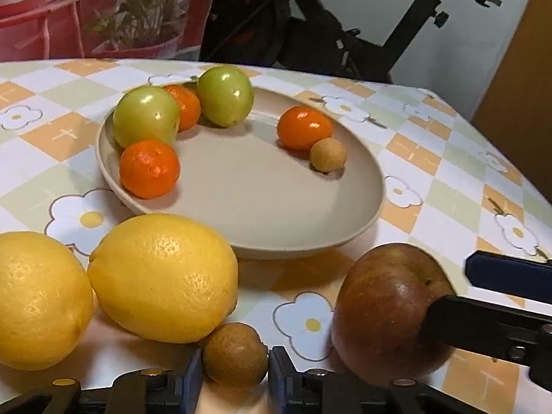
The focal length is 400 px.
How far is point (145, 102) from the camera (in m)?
0.236
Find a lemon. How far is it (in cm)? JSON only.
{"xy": [25, 305], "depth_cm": 12.9}
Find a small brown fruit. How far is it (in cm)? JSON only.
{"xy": [235, 353], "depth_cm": 15.3}
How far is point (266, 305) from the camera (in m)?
0.207
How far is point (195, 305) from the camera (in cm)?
15.6
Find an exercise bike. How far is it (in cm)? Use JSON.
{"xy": [250, 26], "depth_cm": 116.9}
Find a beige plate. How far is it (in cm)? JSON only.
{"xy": [259, 192], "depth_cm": 26.4}
